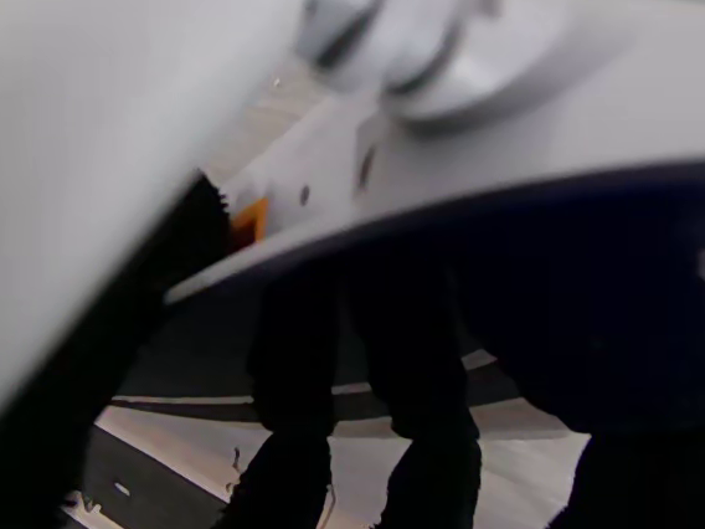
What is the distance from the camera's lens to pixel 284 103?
0.488ft

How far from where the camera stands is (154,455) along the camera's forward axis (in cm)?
42.5

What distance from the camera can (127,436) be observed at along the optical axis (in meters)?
0.432

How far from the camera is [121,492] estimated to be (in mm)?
455
